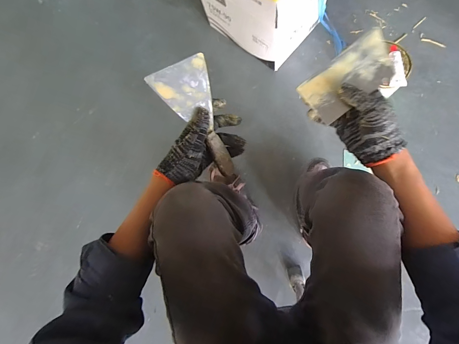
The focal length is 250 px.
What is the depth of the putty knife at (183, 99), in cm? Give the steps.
Edge pixels: (177, 62), (230, 179)
Real size across the line of sight ≈ 21.1 cm
Size in the image = √((230 − 177)² + (179 − 62)²) = 128 px
Depth = focal length × real size / size in the image = 250 × 21.1 / 128 = 41.2 cm
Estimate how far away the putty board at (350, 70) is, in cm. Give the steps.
Edge pixels: (308, 109), (387, 47)
Real size across the line of sight ≈ 14.8 cm
Size in the image = √((387 − 308)² + (109 − 47)²) = 100 px
Depth = focal length × real size / size in the image = 250 × 14.8 / 100 = 37.0 cm
